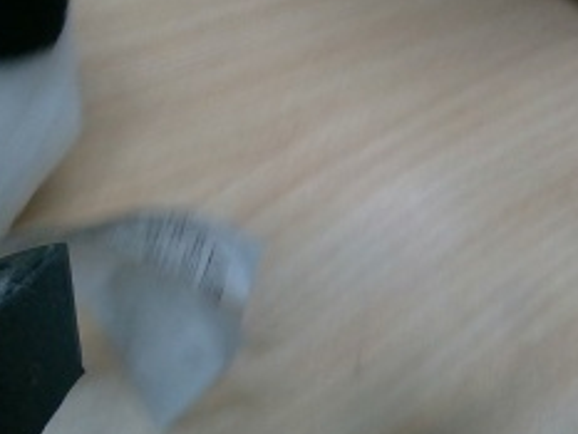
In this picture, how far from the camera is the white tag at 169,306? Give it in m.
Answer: Around 0.139 metres.
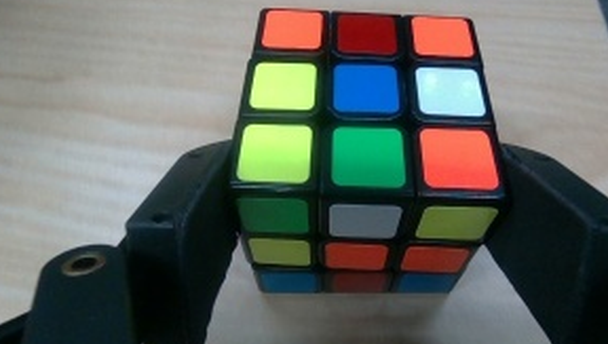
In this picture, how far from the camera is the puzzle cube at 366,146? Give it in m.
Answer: Around 0.085 metres.
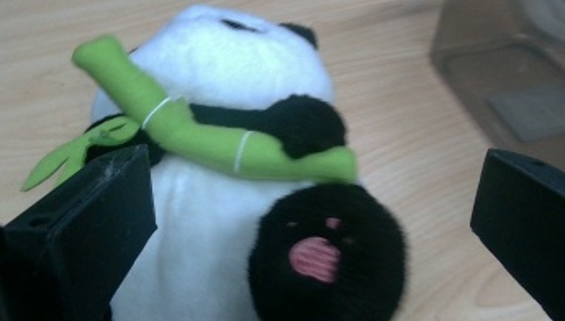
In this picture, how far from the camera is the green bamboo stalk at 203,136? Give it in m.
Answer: Around 0.140 metres.
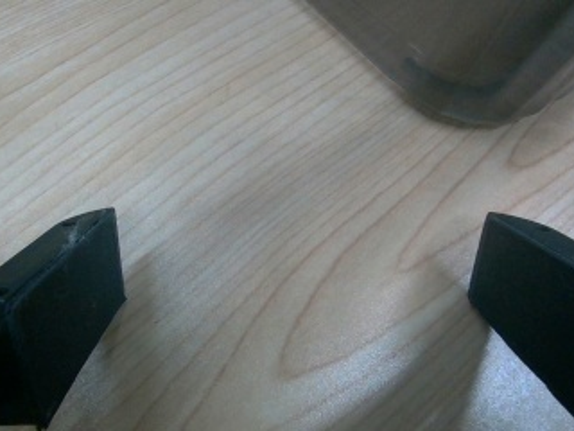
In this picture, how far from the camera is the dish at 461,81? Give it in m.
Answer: Around 0.111 metres.
